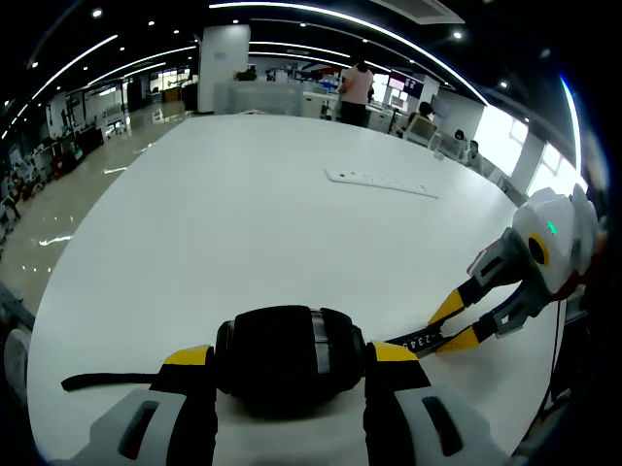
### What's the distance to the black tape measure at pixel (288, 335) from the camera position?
Roughly 7.8 centimetres from the viewpoint.

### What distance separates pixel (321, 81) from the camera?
That's 415.9 centimetres.

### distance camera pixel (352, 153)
Roughly 49.9 centimetres.

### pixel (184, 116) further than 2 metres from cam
Yes

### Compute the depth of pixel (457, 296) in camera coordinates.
15.5 centimetres from the camera.

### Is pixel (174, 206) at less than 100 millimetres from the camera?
No

